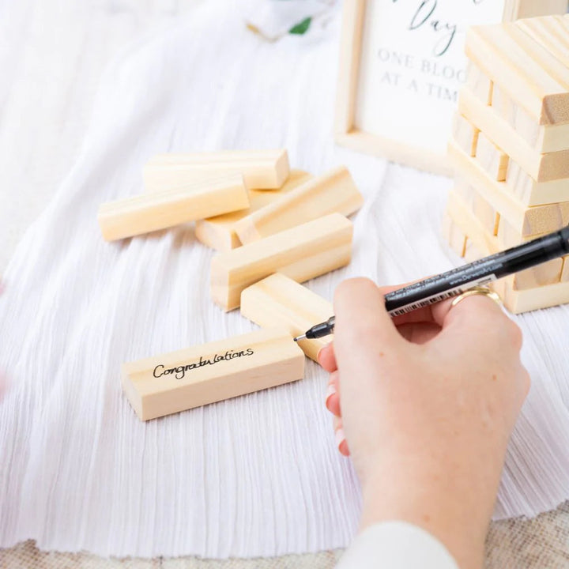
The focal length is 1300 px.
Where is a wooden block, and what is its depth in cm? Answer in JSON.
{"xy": [212, 372], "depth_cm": 51.6}
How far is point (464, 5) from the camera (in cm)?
64.6
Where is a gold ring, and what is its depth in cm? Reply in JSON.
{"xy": [477, 292], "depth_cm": 48.7}
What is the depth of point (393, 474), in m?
0.42
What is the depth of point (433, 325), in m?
0.51
